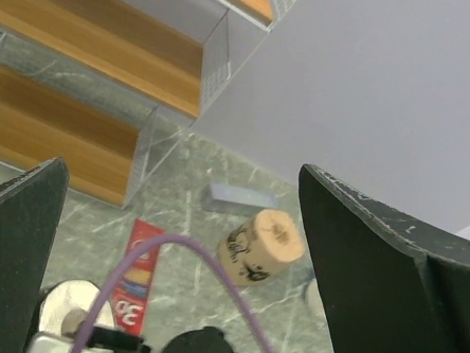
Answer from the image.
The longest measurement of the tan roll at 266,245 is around 143mm.
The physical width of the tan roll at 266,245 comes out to 96mm.
